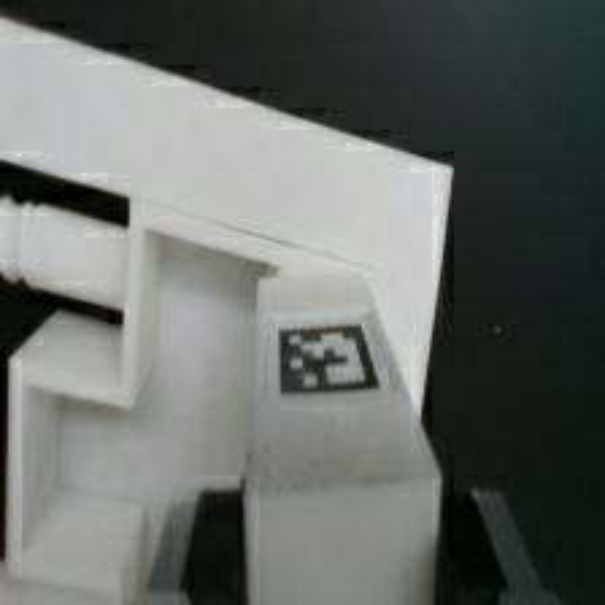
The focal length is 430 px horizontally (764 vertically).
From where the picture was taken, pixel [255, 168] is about 12 centimeters away.
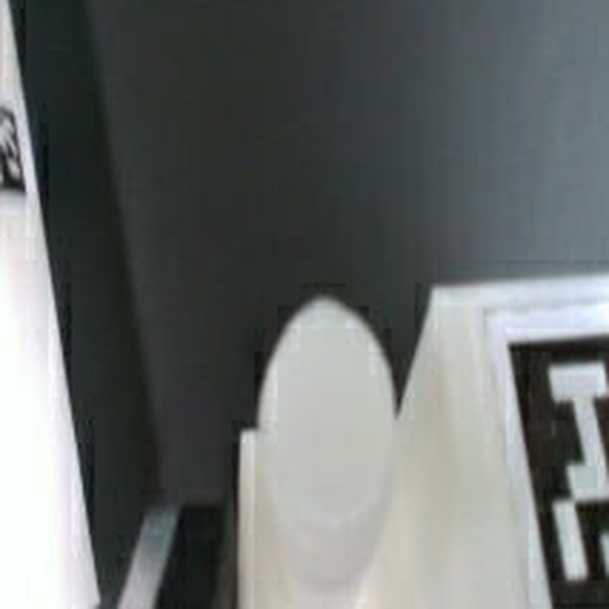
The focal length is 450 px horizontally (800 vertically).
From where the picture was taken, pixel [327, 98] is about 17 centimeters away.
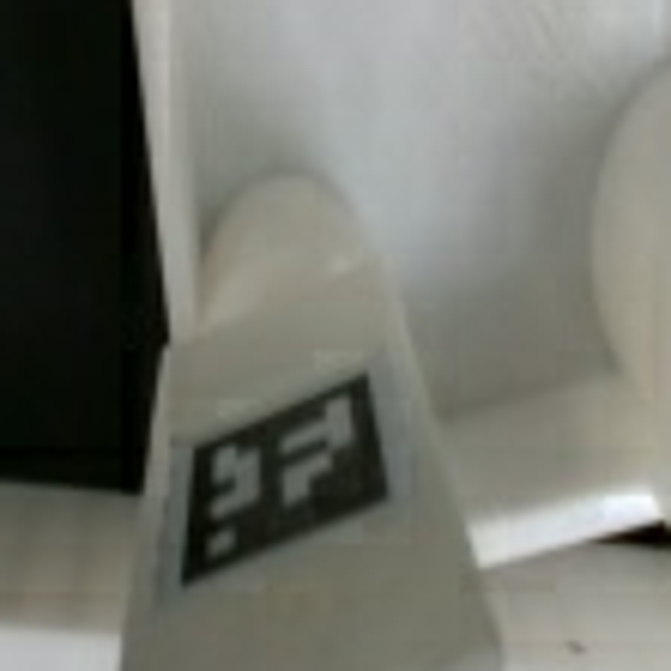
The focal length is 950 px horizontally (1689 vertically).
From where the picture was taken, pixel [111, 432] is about 16 centimeters away.
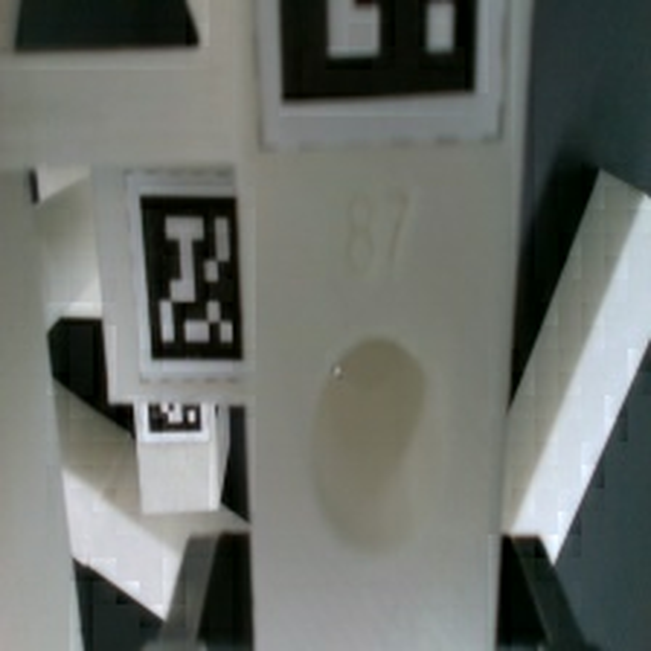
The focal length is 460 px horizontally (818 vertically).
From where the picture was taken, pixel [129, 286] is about 9 centimeters away.
